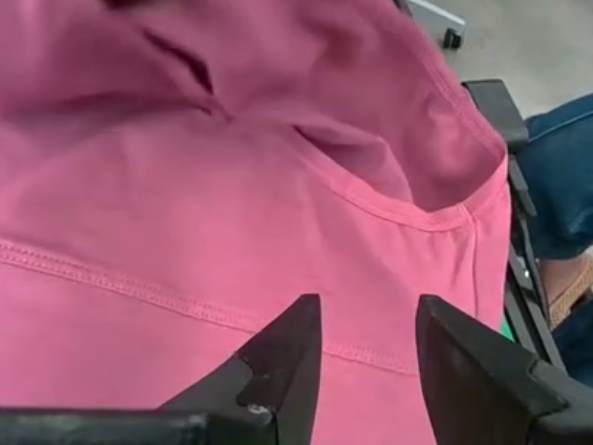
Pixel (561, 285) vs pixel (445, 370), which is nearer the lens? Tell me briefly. That would be pixel (445, 370).
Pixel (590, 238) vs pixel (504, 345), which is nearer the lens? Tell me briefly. That would be pixel (504, 345).
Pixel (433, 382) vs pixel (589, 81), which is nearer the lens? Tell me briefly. That would be pixel (433, 382).
